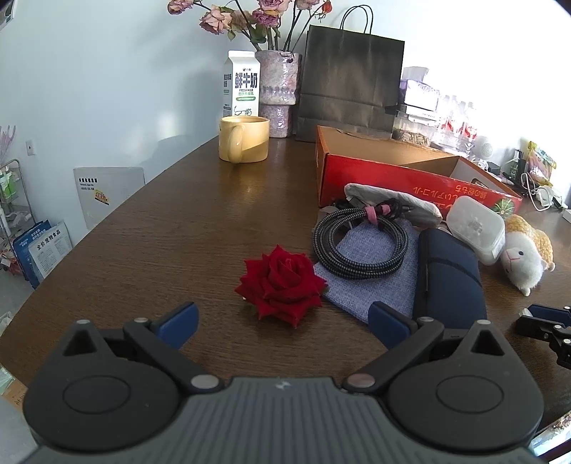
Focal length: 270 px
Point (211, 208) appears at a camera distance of 316 mm.
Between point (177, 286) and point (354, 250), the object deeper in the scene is point (354, 250).
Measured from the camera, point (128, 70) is 682 mm away.
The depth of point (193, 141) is 816 mm.
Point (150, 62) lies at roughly 669 mm from the camera.
